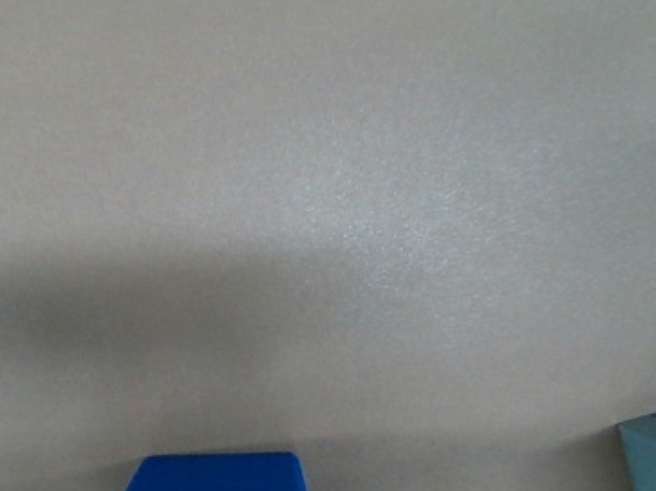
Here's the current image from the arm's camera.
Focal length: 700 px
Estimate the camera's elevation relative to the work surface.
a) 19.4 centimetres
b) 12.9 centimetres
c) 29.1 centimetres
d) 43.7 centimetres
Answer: a) 19.4 centimetres
